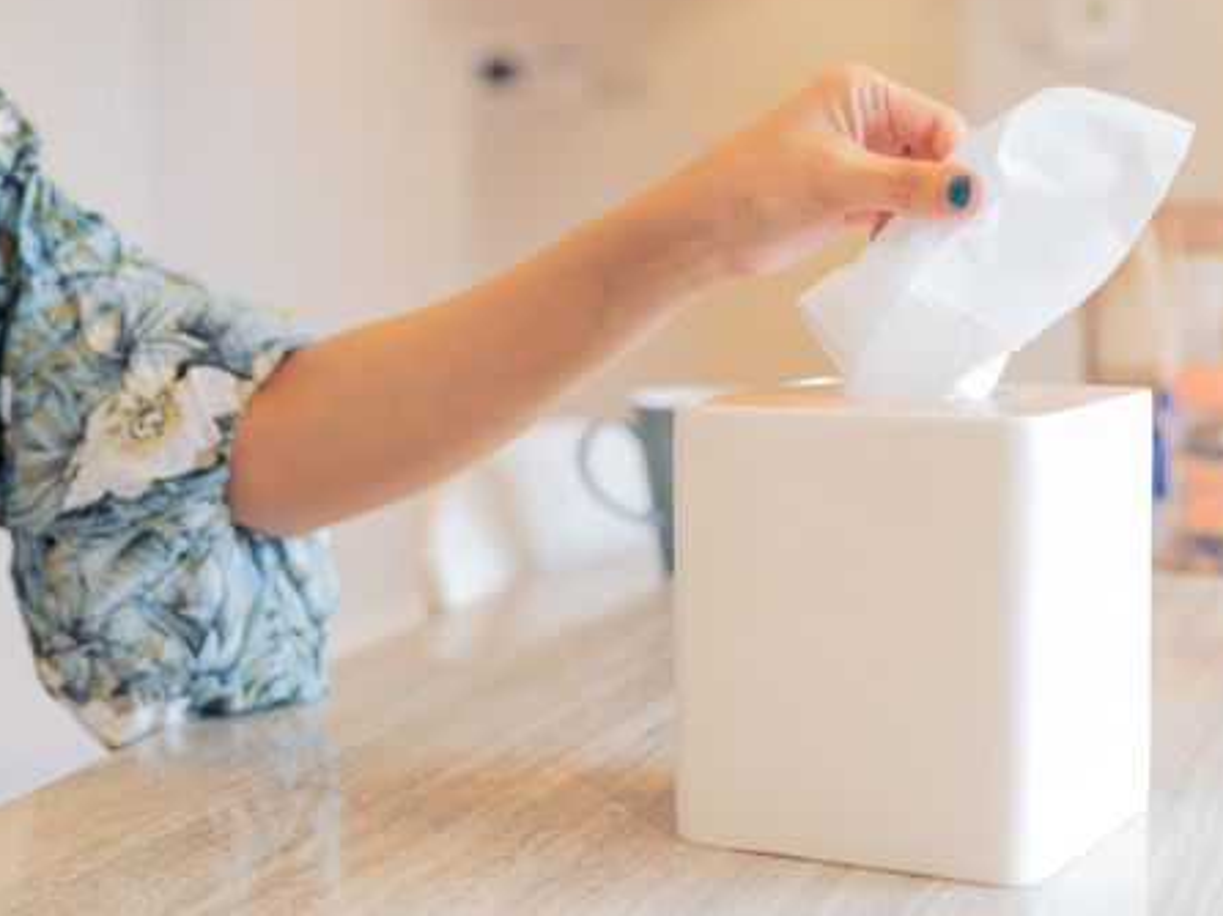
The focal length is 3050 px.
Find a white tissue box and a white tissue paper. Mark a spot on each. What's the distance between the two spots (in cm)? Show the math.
White tissue box: pixel (911, 629), depth: about 91.4 cm
White tissue paper: pixel (999, 250), depth: about 95.2 cm
Difference across the image: about 12.0 cm
Depth difference = 95.2 - 91.4 = 3.8 cm
Straight-line distance = sqrt(difference across the image^2 + depth difference^2) = sqrt(12.0^2 + 3.8^2) = 12.6 cm
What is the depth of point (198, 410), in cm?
114.4
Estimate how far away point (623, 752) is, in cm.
107.4
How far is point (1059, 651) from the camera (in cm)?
92.1
